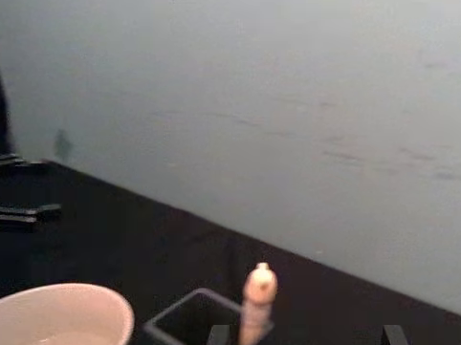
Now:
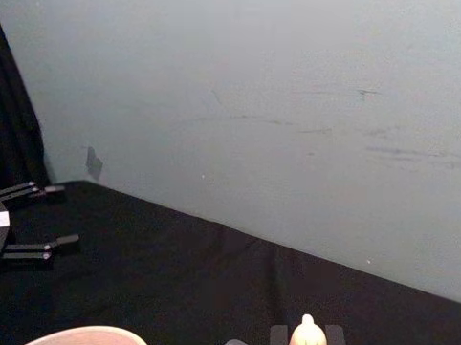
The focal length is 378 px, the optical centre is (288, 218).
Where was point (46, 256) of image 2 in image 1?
[31, 220]
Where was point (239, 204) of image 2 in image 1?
[206, 194]
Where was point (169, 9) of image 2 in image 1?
[156, 10]
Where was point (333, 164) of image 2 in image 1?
[293, 164]
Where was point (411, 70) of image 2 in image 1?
[363, 90]
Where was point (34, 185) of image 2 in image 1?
[17, 157]
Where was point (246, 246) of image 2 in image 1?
[210, 231]
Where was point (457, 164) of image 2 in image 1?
[395, 172]
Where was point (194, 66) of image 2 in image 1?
[175, 64]
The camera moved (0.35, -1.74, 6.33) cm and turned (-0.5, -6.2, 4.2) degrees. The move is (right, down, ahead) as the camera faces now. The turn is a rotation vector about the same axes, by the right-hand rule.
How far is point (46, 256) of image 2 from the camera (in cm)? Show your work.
Same point in image 1: (31, 220)
Lens distortion: small
With the camera's turn undone = (31, 220) rotated by (0.5, 6.2, -4.2) degrees = (88, 233)
Disparity in x = 88 − 46 = 42 px
Pixels from centre = 88 − 288 = -200 px
Depth = (focal length × move right − pixels from centre × move ahead) ÷ disparity = (378 × 0.35 − (-200) × 6.33) ÷ 42 = (132.3 − (-1266)) ÷ 42 = 1398.3 ÷ 42 = 33.3 cm
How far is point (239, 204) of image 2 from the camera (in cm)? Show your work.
Same point in image 1: (206, 194)
Lens distortion: small
With the camera's turn undone = (206, 194) rotated by (0.5, 6.2, -4.2) degrees = (246, 196)
Disparity in y = 196 − 204 = -8 px, too small to triangulate
Depth by eye ≈ 57.7 cm
